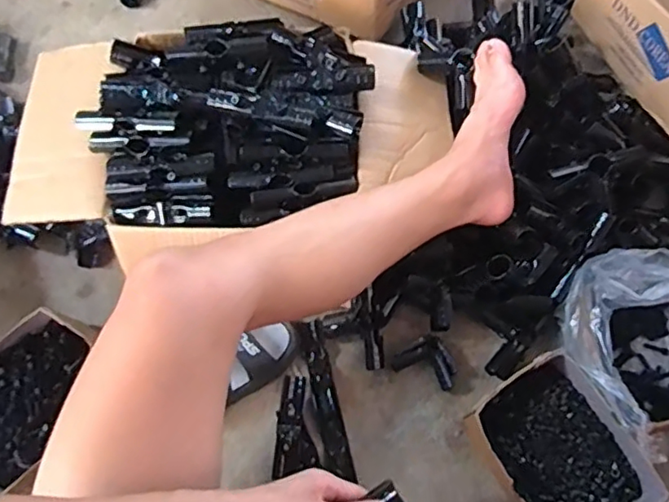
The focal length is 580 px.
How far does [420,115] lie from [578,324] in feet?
1.131

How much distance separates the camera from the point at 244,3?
103.7cm

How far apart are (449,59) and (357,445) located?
0.536 metres

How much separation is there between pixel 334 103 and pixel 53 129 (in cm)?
36.7

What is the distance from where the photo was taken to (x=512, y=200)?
73.5 cm

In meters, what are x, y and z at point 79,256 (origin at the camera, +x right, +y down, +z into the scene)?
(-0.363, 0.008, 0.867)

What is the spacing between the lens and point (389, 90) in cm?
79.5

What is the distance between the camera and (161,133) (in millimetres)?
733

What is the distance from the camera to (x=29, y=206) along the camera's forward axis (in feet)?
2.510

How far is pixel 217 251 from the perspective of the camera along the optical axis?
593mm

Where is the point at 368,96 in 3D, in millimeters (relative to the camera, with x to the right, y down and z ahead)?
(48, -206, 784)

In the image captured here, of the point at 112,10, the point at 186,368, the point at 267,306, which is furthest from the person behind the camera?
the point at 112,10

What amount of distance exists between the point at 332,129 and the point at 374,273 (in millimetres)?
184

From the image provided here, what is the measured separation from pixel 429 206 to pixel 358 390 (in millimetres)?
271

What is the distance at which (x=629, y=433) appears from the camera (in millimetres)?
656

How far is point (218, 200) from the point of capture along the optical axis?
0.740m

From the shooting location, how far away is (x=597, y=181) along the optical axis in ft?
2.447

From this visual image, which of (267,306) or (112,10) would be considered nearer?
(267,306)

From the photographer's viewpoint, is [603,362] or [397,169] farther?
[397,169]

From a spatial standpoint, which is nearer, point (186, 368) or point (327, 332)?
point (186, 368)

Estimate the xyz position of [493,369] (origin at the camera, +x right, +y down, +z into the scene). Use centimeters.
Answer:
(21.6, 16.1, 77.1)

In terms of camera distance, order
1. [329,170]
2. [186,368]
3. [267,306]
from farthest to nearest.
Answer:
[329,170] → [267,306] → [186,368]

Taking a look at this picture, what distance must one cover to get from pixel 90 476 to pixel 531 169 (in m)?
0.611
